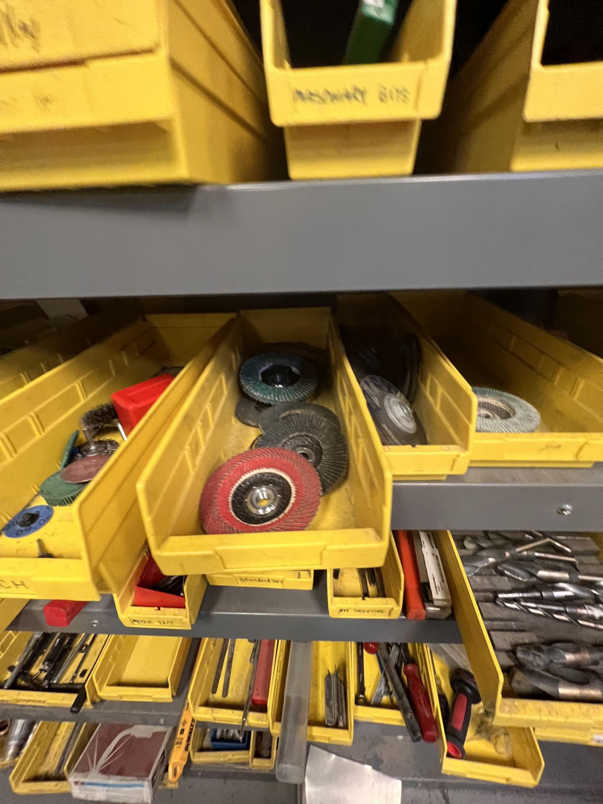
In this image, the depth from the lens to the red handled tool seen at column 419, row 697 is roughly 64.3 cm.
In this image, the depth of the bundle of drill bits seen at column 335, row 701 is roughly 66.9 cm.
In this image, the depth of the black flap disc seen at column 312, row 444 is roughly 49.9 cm.
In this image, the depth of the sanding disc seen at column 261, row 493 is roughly 43.7 cm.
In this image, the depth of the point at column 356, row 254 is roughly 34.3 cm.
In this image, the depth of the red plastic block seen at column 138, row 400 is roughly 52.9 cm.
